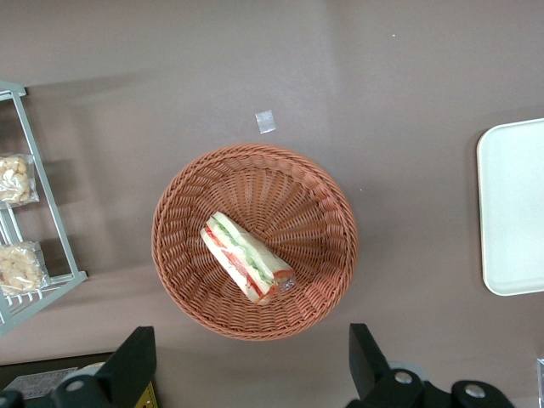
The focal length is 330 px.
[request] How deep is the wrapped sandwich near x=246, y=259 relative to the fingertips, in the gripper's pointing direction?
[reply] The axial distance from the jaws to the wrapped sandwich near x=246, y=259 is 26.2 centimeters.
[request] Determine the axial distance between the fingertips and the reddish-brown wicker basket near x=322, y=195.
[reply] To be level with the reddish-brown wicker basket near x=322, y=195, the gripper must still advance 31.7 centimeters.
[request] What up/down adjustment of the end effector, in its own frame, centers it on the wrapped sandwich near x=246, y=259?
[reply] The up/down offset of the wrapped sandwich near x=246, y=259 from the tool axis, in gripper coordinates, is 5.8 centimeters down.
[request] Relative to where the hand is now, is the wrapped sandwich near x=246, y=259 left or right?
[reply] In this image, the wrapped sandwich near x=246, y=259 sits on the gripper's left.
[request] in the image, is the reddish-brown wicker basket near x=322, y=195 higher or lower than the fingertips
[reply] The reddish-brown wicker basket near x=322, y=195 is higher in the image.
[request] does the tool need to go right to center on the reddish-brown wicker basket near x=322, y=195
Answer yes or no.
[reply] yes
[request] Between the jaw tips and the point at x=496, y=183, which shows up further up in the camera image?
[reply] In the camera image, the point at x=496, y=183 appears further up.
